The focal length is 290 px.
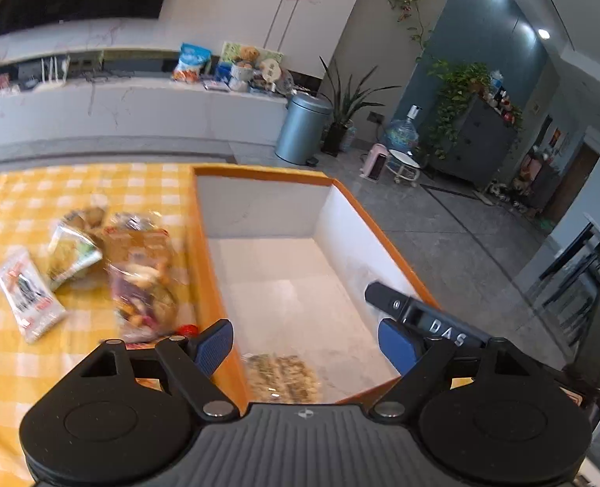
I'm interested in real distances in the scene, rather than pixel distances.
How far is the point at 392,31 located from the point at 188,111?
1.540 metres

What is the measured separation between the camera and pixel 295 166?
1.640 meters

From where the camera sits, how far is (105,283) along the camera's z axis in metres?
0.282

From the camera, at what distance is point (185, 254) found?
355 mm

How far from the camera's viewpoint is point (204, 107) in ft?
4.663

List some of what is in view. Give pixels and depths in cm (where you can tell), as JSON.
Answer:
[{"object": "loose snack packets", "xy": [139, 275], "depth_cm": 24.2}, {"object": "table", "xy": [29, 196]}, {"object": "box", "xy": [264, 175], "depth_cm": 36.2}, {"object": "peanut packet", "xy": [282, 378], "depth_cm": 25.4}]

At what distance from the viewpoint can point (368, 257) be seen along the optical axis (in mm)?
359

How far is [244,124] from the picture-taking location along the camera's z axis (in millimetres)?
1587

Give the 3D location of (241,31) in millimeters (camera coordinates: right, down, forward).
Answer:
(-348, -1260, 1378)

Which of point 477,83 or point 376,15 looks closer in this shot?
point 376,15

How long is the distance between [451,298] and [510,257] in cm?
116.0

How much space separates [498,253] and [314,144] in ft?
5.020

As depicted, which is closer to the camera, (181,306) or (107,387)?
(107,387)

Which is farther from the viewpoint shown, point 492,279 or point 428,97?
point 428,97

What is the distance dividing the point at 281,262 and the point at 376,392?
0.838 feet

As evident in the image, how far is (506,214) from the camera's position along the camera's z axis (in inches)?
110.92

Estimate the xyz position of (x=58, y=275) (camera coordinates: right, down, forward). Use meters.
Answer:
(-0.265, 0.032, 0.238)

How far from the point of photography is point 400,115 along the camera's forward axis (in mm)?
2188
